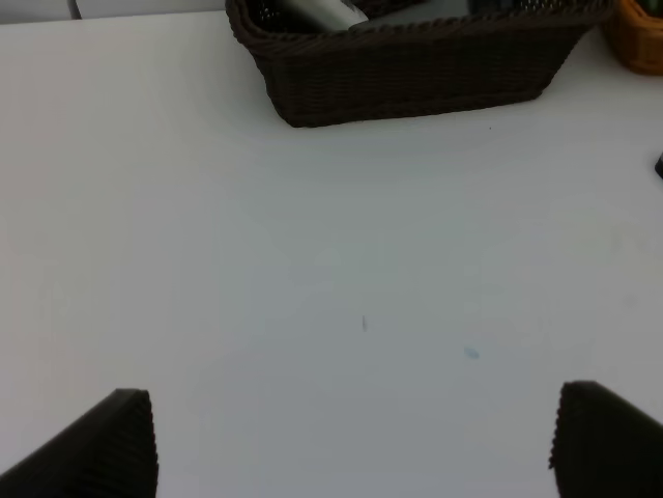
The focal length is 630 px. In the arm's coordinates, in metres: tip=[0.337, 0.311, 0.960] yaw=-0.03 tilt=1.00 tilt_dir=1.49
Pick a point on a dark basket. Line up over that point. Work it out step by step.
Dark basket: pixel (414, 73)
Where the gripper would land: below the picture
Gap right in the picture ≈ 0.079 m
Gap up in the picture ≈ 0.358 m
Picture right, in the arm's axes = (cos(yaw), sin(yaw)) = (cos(-0.03), sin(-0.03)) = (1.000, -0.030)
Picture up, in the arm's axes = (-sin(yaw), cos(yaw)) = (0.030, 1.000)
Move = gap right × picture right + gap up × picture up = 0.079 × (1.000, -0.030) + 0.358 × (0.030, 1.000) = (0.090, 0.356) m
New position = tip + move = (0.337, 0.311) + (0.090, 0.356) = (0.427, 0.667) m
Distance to move = √(0.090² + 0.356²) = 0.367 m
Already lined up (within 0.02 m)? 0.367 ≥ 0.02, so no
